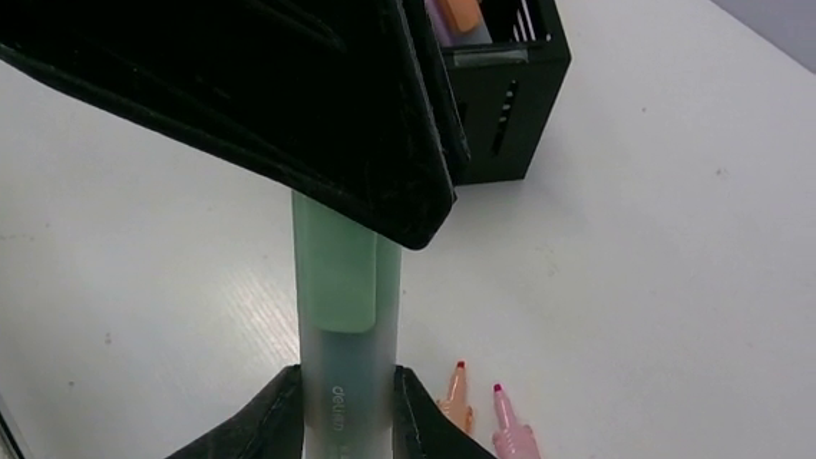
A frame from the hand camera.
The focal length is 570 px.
| the orange marker at (458, 399) depth along approach from the gripper tips | 4.7 inches |
| the pink marker at (515, 441) sideways correction | Right: 4.0 inches |
| gripper advance needed to reach the pink marker at (515, 441) | 3.6 inches |
| lateral correction for the orange marker at (458, 399) | Right |
